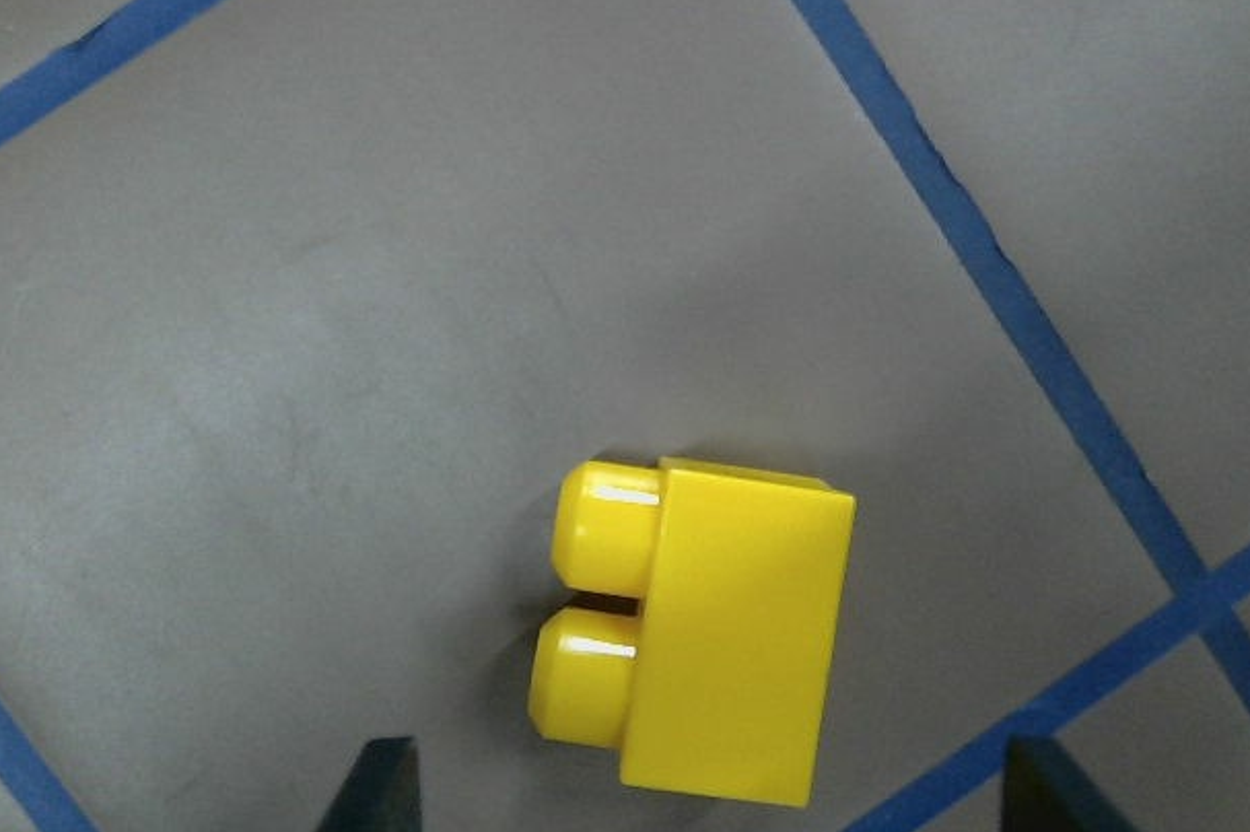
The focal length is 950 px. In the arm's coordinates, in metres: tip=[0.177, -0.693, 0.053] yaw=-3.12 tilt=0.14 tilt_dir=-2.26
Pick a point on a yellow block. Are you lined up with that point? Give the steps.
Yellow block: at (705, 686)
Spot straight below the gripper: (698, 703)
Error right in the image ≈ 0.002 m
Error up in the image ≈ 0.004 m
Image right, in the arm's axes = (cos(yaw), sin(yaw)) = (cos(-3.12), sin(-3.12)) = (-1.000, -0.022)
Image up, in the arm's axes = (-sin(yaw), cos(yaw)) = (0.022, -1.000)
Move = error right × image right + error up × image up = 0.002 × (-1.000, -0.022) + 0.004 × (0.022, -1.000) = (-0.002, -0.004) m
New position = tip + move = (0.177, -0.693) + (-0.002, -0.004) = (0.175, -0.697) m
Distance to move = √((-0.002)² + (-0.004)²) = 0.004 m
Lined up (within 0.02 m)? 0.004 < 0.02, so yes
